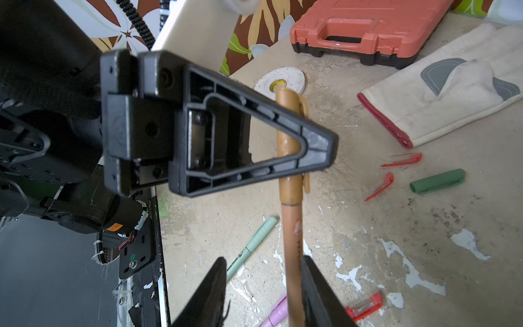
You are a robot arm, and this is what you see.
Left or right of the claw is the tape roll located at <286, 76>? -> right
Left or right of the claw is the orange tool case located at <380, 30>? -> right
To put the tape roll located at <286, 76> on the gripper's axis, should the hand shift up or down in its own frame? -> up
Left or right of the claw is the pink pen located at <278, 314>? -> right
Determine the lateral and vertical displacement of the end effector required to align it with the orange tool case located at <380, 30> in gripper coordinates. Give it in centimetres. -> right by 20.9, up by 13.9
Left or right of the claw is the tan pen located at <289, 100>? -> right
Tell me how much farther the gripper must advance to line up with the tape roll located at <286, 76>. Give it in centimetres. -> 40.4
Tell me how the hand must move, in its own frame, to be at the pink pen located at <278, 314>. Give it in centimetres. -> right by 2.1, down by 16.1, forward by 5.9
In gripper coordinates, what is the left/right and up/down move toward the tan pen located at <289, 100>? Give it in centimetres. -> right by 1.4, up by 7.3
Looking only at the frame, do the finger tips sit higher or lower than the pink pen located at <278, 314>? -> higher
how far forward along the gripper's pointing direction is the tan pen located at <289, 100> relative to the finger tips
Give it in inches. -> 1.3
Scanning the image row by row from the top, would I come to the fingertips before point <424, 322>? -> yes
